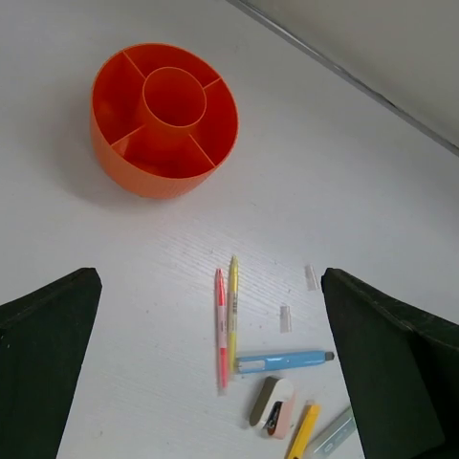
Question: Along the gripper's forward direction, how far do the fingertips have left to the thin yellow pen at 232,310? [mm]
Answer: 133 mm.

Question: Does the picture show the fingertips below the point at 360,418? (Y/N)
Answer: N.

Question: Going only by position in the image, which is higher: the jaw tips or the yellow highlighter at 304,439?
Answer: The jaw tips.

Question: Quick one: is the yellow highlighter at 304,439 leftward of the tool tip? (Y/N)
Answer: N.

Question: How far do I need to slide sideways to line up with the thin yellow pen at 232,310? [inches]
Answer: Right 0.6 in.

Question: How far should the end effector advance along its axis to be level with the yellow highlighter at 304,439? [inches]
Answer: 0.3 in.

